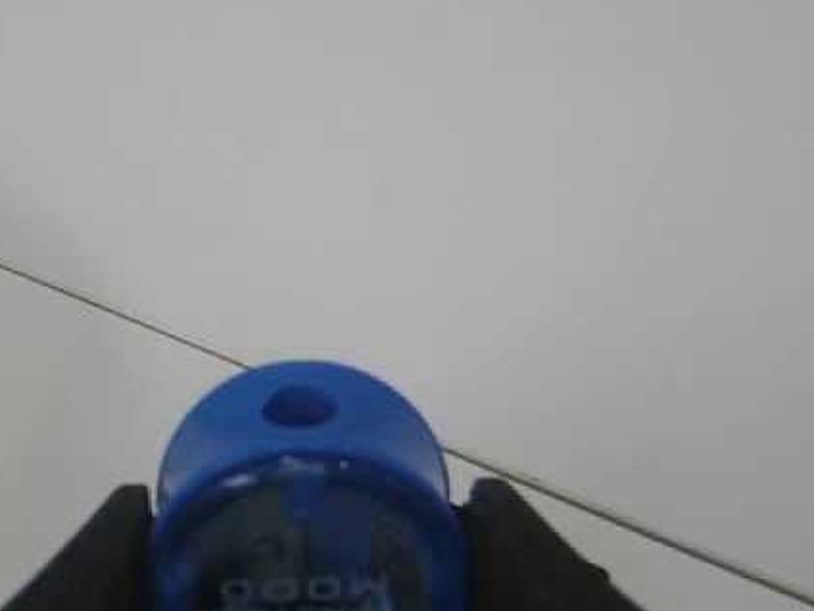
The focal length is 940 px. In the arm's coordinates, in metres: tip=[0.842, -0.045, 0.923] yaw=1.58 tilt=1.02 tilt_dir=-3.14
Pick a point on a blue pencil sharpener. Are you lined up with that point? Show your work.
Blue pencil sharpener: pixel (306, 554)
Spot straight below the gripper: (303, 508)
Offset right in the picture ≈ 0.000 m
Offset up in the picture ≈ -0.011 m
Picture right, in the arm's axes = (cos(yaw), sin(yaw)) = (cos(1.58), sin(1.58)) = (-0.009, 1.000)
Picture up, in the arm's axes = (-sin(yaw), cos(yaw)) = (-1.000, -0.009)
Move = offset right × picture right + offset up × picture up = 0.000 × (-0.009, 1.000) + (-0.011) × (-1.000, -0.009) = (0.011, 0.000) m
New position = tip + move = (0.842, -0.045) + (0.011, 0.000) = (0.853, -0.045) m
Length of the move = √(0.011² + 0.000²) = 0.011 m
Lined up (within 0.02 m)? 0.011 < 0.02, so yes
